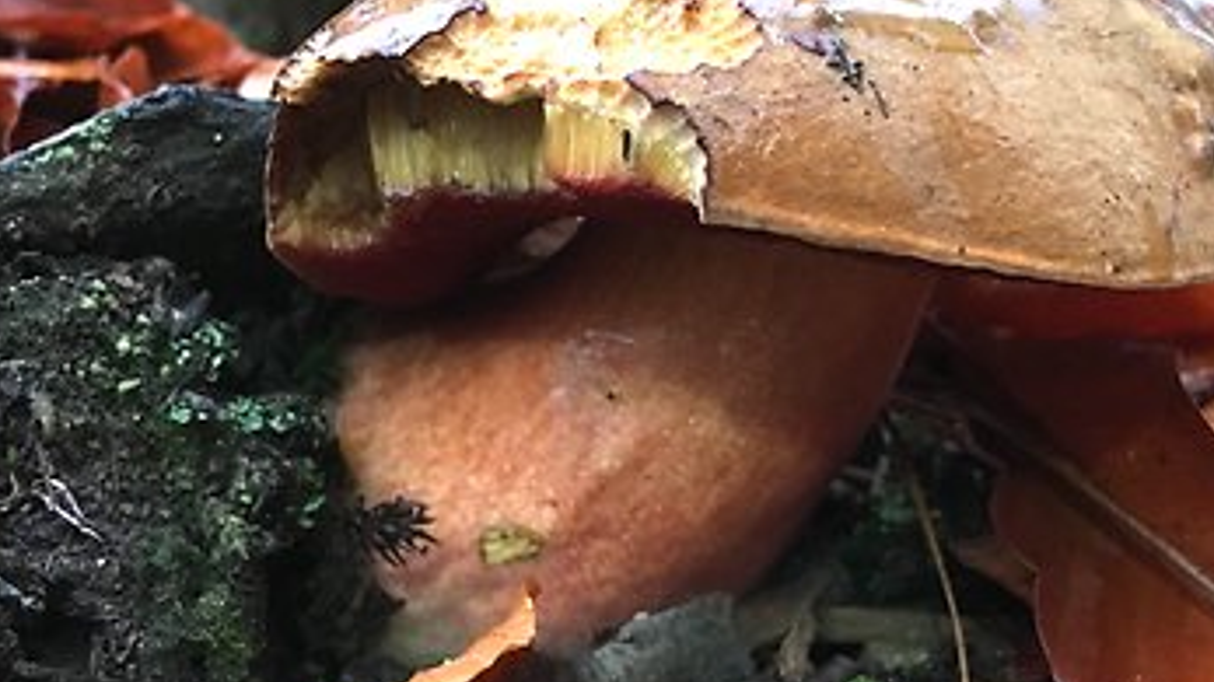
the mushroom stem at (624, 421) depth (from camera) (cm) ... 28
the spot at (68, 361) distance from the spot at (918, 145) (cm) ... 11
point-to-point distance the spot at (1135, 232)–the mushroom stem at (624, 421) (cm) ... 7
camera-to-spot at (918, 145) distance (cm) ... 23
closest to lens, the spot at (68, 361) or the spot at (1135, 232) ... spot at (1135, 232)
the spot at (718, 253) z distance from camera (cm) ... 27
